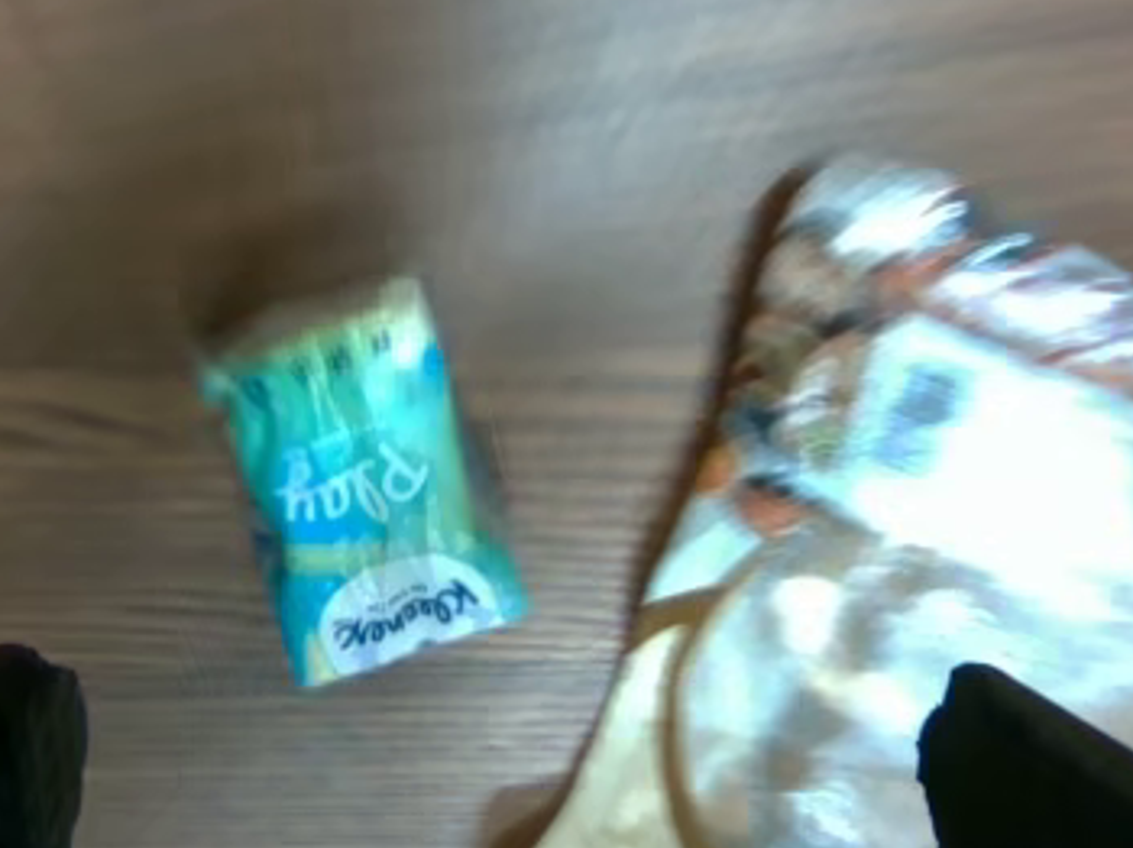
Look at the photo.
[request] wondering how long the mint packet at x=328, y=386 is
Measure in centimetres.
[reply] 7.5 centimetres
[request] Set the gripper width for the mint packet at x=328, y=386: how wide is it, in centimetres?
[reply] 4.3 centimetres
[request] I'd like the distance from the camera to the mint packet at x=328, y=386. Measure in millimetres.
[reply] 197 millimetres
